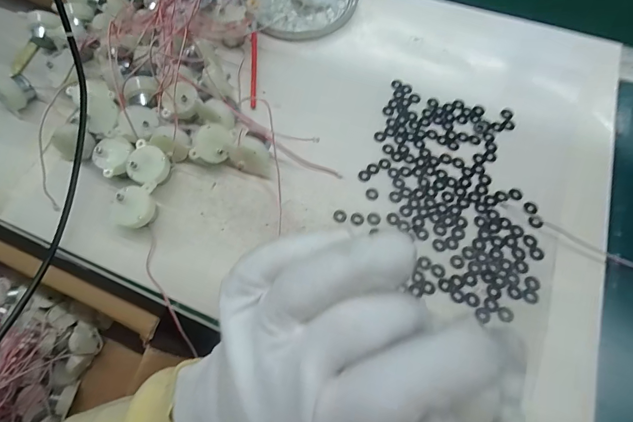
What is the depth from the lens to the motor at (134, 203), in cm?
27.8
